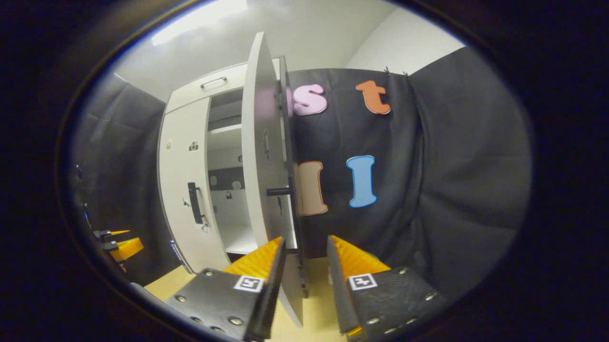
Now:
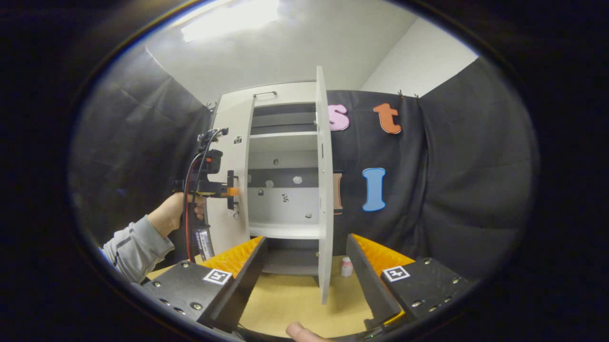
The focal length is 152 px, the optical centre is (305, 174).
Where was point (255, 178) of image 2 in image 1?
[220, 180]
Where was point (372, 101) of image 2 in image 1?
[354, 79]
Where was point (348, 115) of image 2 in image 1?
[326, 96]
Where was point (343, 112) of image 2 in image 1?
[319, 92]
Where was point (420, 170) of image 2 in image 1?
[416, 156]
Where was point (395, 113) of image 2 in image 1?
[382, 91]
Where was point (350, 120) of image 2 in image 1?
[329, 101]
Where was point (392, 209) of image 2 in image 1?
[385, 203]
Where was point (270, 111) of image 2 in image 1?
[220, 99]
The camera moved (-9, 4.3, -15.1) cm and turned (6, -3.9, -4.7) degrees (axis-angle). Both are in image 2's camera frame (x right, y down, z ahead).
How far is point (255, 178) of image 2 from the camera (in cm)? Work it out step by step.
Same point in image 1: (220, 180)
Lens distortion: too large to triangulate
Estimated depth ≈ 83.7 cm
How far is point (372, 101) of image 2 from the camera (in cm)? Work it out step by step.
Same point in image 1: (354, 79)
Lens distortion: too large to triangulate
Estimated depth ≈ 93.5 cm
